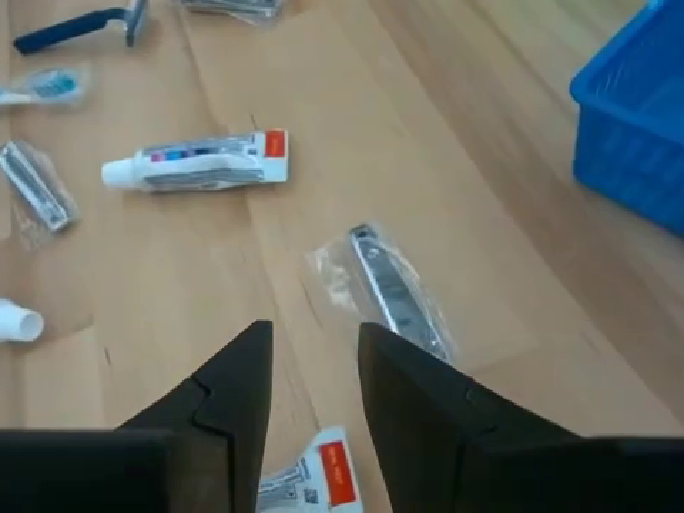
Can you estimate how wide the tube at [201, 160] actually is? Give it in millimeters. Probably around 25 millimeters.
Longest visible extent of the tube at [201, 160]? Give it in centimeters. 10.2 centimeters end to end.
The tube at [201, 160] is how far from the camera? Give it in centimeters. I'd estimate 23.5 centimeters.
